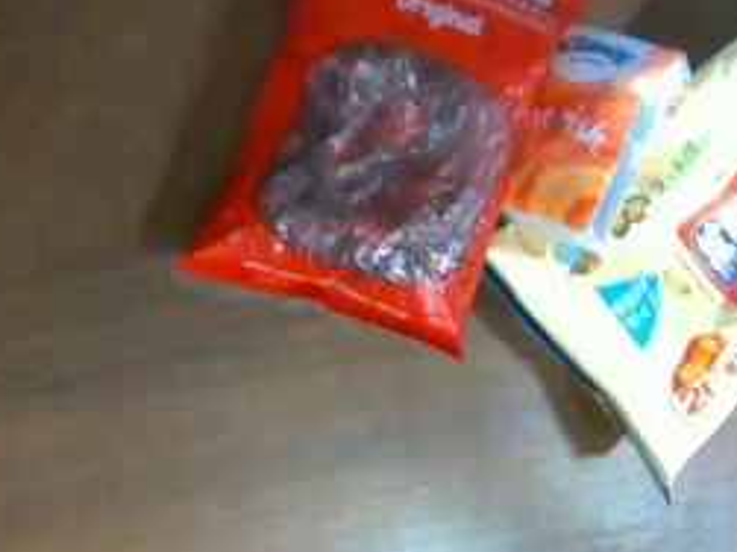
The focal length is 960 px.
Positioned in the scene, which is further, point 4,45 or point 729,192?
point 729,192

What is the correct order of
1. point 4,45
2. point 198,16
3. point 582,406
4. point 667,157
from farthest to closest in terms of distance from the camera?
1. point 582,406
2. point 667,157
3. point 198,16
4. point 4,45

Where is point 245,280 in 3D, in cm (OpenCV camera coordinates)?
(-4.3, 0.2, 32.5)

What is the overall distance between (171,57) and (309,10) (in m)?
0.050

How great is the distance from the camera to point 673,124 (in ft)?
1.235

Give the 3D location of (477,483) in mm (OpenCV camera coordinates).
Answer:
(44, 86, 399)

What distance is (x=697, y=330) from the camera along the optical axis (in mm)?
392

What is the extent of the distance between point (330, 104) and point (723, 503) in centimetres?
27.7

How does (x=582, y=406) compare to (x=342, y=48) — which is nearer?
(x=342, y=48)

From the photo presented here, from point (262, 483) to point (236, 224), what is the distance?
0.104m

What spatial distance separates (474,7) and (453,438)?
0.168 m

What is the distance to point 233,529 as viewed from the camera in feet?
1.166

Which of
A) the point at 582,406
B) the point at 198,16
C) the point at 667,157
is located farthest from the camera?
the point at 582,406

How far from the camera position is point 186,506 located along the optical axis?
346mm

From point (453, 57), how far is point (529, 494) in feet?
0.625

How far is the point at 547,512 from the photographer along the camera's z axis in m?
0.416

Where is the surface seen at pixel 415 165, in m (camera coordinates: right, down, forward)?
(0.015, -0.037, 0.328)

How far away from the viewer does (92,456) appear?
1.079ft

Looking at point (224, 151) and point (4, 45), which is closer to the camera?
point (4, 45)

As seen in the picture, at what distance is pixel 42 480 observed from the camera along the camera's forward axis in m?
0.322

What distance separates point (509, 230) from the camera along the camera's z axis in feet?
1.172

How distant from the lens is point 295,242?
1.059 feet

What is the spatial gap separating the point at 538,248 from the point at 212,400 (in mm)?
131
